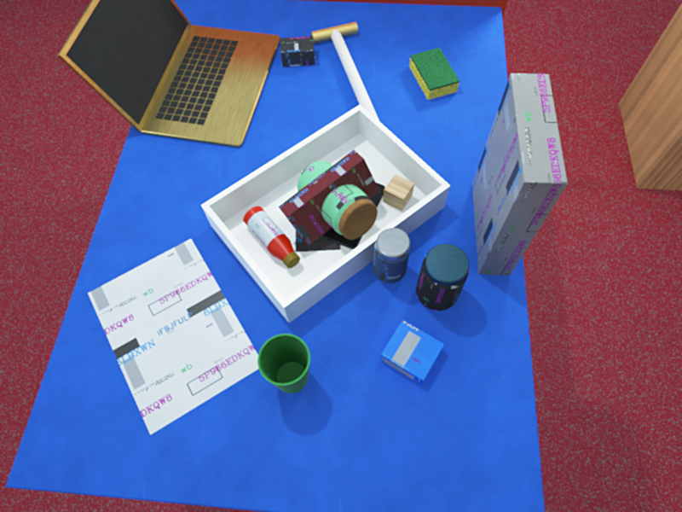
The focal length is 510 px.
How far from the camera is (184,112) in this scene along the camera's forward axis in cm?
113.3

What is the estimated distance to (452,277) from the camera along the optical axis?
81.6 cm

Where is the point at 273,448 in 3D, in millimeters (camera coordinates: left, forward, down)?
(108, 820, 306)

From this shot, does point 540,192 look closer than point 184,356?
Yes

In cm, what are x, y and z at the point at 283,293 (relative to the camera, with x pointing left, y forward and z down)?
(10.5, 93.9, 6.9)

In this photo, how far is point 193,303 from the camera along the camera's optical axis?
36.93 inches

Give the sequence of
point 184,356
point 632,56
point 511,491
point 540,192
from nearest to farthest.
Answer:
point 540,192 → point 511,491 → point 184,356 → point 632,56

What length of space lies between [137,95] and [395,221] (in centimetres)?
63.6

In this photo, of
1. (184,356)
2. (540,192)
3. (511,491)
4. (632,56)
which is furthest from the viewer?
(632,56)

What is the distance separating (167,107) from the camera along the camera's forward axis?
114.1 centimetres

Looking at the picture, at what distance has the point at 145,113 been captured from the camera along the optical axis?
44.38 inches

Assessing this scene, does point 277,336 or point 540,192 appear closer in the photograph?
point 540,192

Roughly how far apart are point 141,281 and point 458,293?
0.58 meters

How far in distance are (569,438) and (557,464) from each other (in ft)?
0.31

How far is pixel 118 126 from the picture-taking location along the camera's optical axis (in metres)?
2.25

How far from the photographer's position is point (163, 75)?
1.18 metres

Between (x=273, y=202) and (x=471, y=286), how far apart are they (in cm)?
41.7

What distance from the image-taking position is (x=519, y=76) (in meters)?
0.78

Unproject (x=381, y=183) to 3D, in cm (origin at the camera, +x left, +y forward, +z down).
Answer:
(-8.2, 104.6, -14.8)

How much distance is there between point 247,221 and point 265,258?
7.7 centimetres

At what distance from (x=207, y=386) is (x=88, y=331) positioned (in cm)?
24.7

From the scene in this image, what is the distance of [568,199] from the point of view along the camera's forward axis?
2.02m
